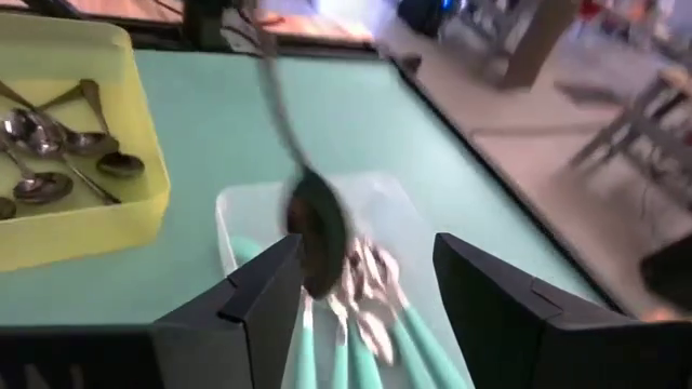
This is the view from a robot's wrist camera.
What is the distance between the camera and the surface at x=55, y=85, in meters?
0.4
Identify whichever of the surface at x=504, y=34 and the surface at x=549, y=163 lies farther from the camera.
surface at x=504, y=34
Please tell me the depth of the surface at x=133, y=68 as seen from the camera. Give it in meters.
0.4
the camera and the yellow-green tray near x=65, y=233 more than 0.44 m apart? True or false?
False.
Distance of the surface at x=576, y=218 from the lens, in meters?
2.2
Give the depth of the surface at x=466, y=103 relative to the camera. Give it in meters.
2.7
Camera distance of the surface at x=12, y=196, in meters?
0.3
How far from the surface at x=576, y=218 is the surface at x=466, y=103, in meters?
1.1
